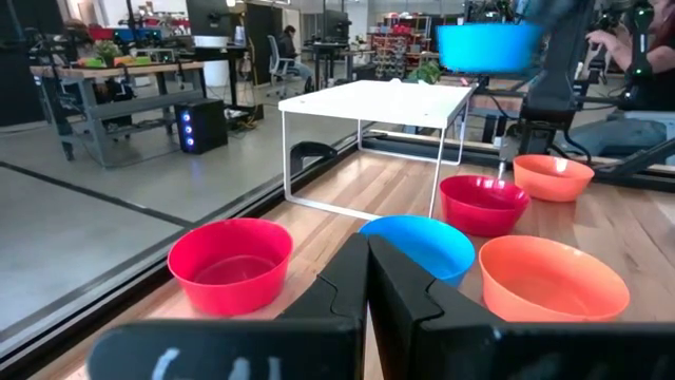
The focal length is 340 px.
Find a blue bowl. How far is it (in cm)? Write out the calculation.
Position in the image: (435, 244)
Endpoints: (385, 217), (470, 267)
Size in pixels = sqrt((470 - 385)^2 + (267 - 217)^2) = 99 px
Actual size ≈ 10.6 cm
Distance = focal length * actual size / size in pixels = 340 * 10.6 / 99 = 36.4 cm
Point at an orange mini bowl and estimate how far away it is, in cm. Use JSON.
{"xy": [550, 284], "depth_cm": 34.7}
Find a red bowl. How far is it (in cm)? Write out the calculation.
Position in the image: (477, 220)
Endpoints: (441, 202), (523, 210)
Size in pixels = sqrt((523 - 441)^2 + (210 - 202)^2) = 82 px
Actual size ≈ 9.9 cm
Distance = focal length * actual size / size in pixels = 340 * 9.9 / 82 = 41.0 cm
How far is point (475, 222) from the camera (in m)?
0.435
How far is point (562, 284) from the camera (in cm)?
33.9
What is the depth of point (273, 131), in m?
3.793
